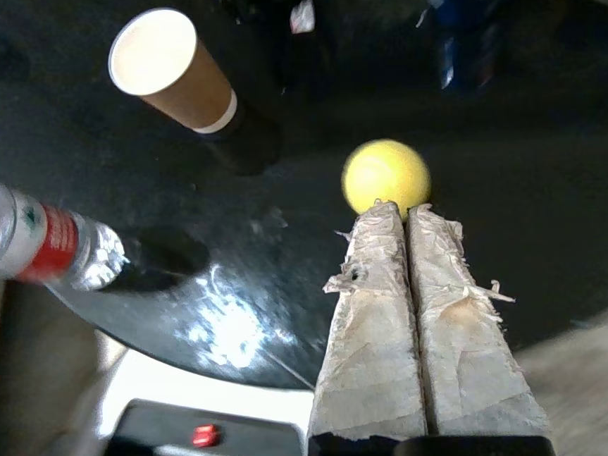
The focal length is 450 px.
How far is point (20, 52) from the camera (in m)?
0.549
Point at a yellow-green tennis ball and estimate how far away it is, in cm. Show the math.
Pixel: (385, 170)
Opposite edges: (343, 172), (430, 183)
Size in pixels = √((430 − 343)² + (183 − 172)²) = 88 px
Real size ≈ 6.7 cm
Distance = focal length × real size / size in pixels = 450 × 6.7 / 88 = 34.3 cm
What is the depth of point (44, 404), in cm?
93.9
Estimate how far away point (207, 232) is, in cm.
42.9
